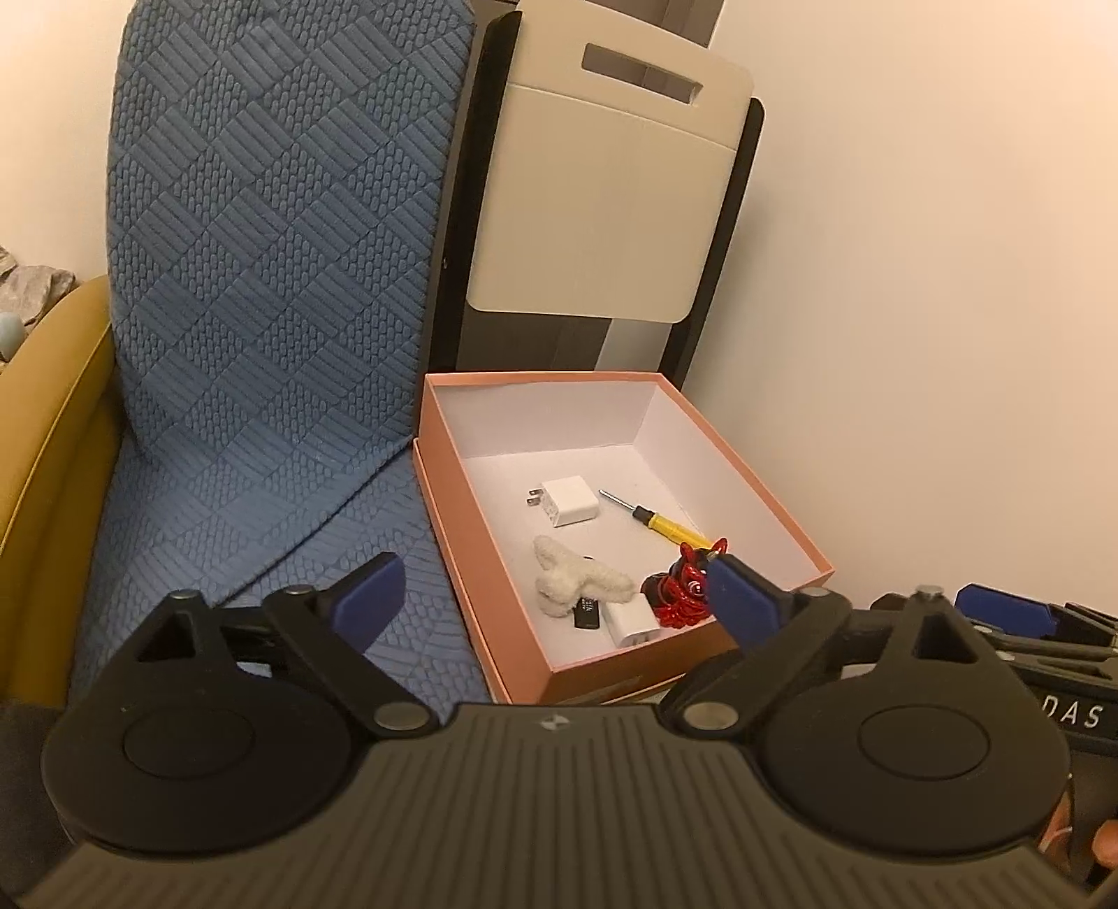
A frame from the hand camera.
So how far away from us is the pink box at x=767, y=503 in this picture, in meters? Looks like 0.522 meters.
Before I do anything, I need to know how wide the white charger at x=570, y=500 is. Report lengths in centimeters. Approximately 6.4 centimeters.
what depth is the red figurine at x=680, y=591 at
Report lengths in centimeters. 50.0 centimeters, roughly.
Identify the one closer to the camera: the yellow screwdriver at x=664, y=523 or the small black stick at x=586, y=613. The small black stick, it seems.
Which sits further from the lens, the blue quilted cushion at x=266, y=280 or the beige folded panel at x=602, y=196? The beige folded panel is more distant.
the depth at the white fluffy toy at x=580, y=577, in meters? 0.501 meters.
